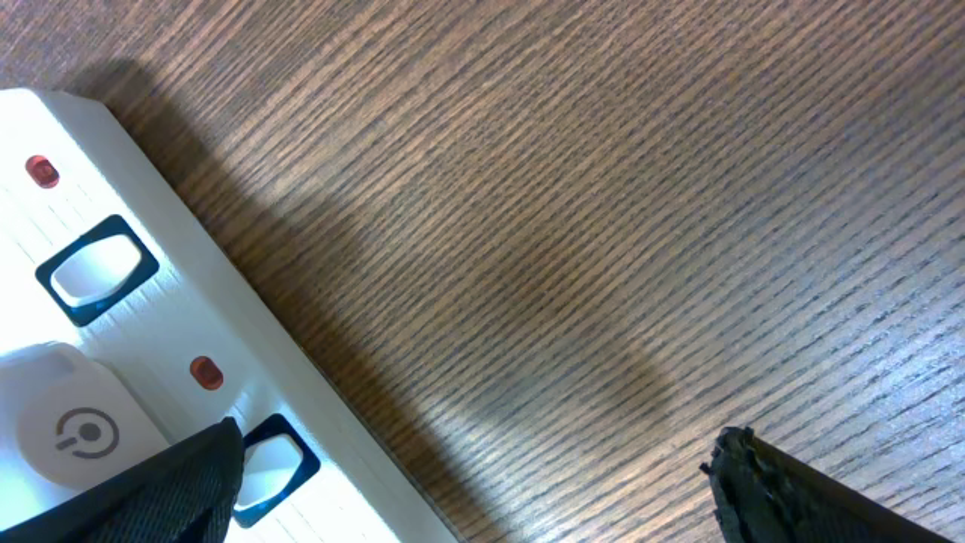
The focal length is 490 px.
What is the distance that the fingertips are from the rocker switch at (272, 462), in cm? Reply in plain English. The gap from the gripper tips to the rocker switch at (272, 462) is around 4.3 centimeters.
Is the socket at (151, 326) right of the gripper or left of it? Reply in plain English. In this image, the socket at (151, 326) sits on the gripper's left.
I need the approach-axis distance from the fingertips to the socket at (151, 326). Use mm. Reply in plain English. The approach-axis offset between the TCP and the socket at (151, 326) is 15 millimeters.
